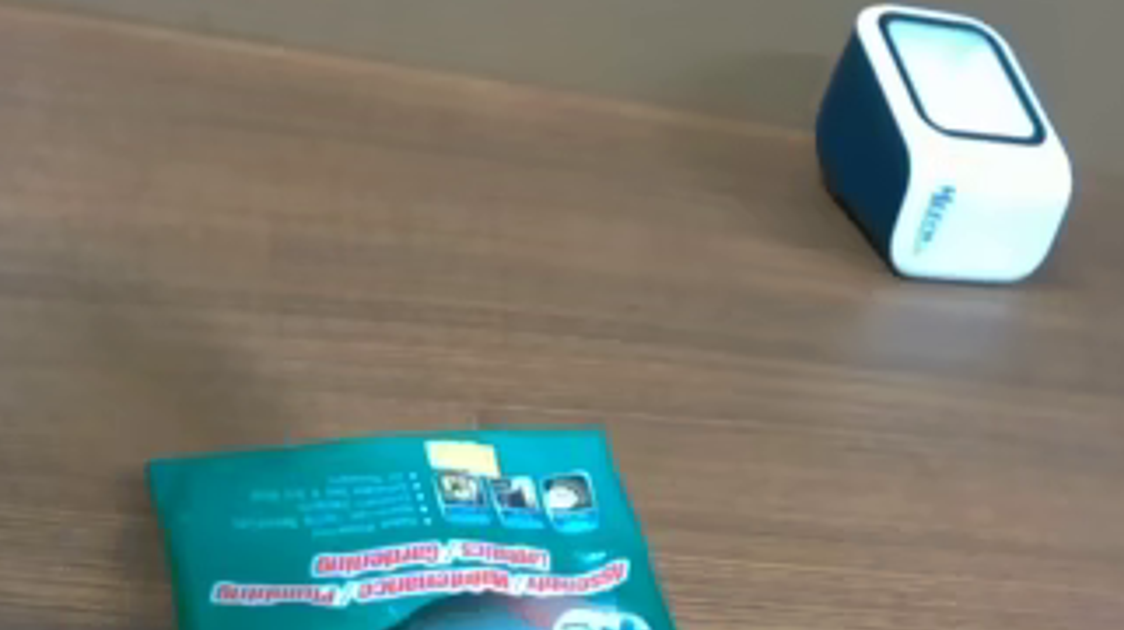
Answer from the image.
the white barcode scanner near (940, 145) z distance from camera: 51 cm
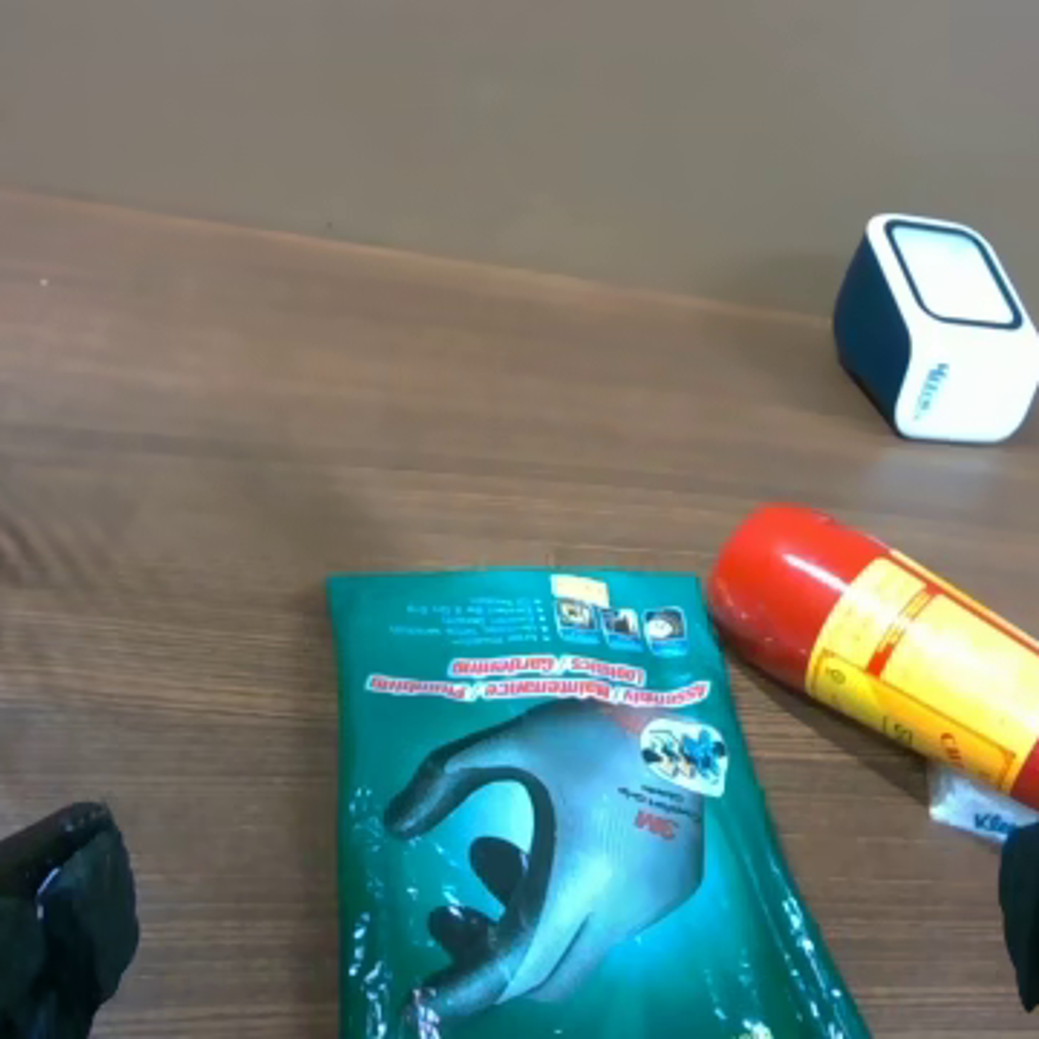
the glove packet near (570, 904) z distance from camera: 24 cm
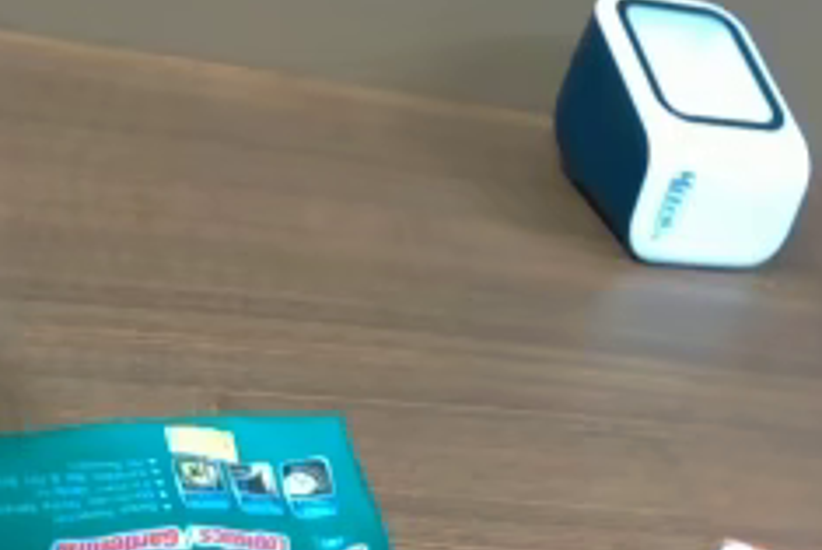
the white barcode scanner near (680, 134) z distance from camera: 51 cm
